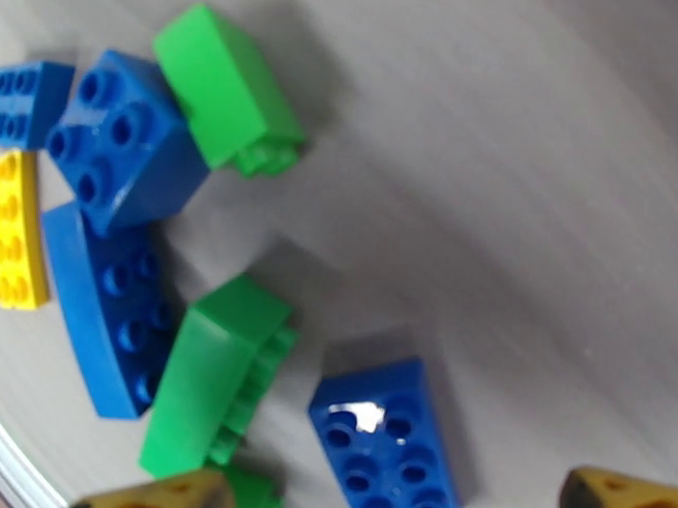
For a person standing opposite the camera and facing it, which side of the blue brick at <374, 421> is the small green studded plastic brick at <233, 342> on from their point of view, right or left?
right
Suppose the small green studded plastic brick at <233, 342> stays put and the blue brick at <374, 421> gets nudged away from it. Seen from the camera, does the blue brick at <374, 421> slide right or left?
right
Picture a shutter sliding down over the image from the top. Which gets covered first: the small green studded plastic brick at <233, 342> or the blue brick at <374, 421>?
the small green studded plastic brick
